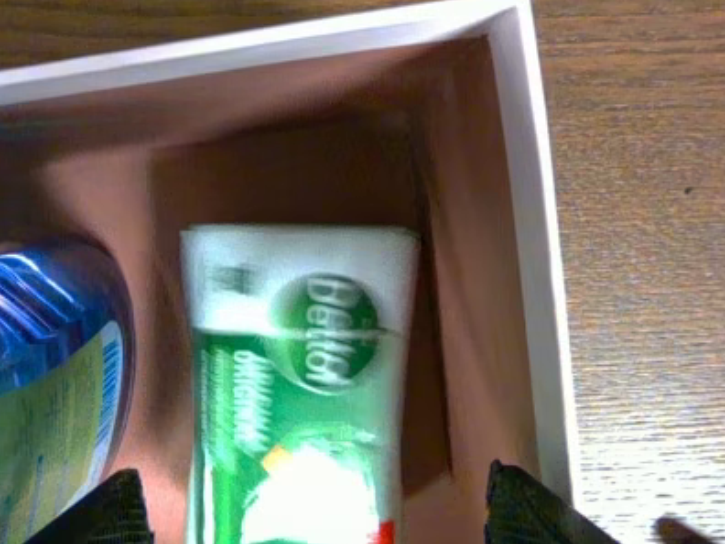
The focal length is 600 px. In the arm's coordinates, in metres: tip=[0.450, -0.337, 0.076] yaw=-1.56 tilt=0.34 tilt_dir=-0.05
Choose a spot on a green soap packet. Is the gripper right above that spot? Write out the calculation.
Green soap packet: pixel (299, 290)
Spot straight below the gripper: (315, 402)
Error right in the image ≈ -0.005 m
Error up in the image ≈ 0.027 m
Image right, in the arm's axes = (cos(yaw), sin(yaw)) = (cos(-1.56), sin(-1.56)) = (0.011, -1.000)
Image up, in the arm's axes = (-sin(yaw), cos(yaw)) = (1.000, 0.011)
Move = error right × image right + error up × image up = -0.005 × (0.011, -1.000) + 0.027 × (1.000, 0.011) = (0.027, 0.005) m
Goal = tip + move = (0.450, -0.337) + (0.027, 0.005) = (0.477, -0.332) m
Length of the move = √(0.027² + 0.005²) = 0.027 m
Lined up (within 0.02 m)? 0.027 ≥ 0.02, so no
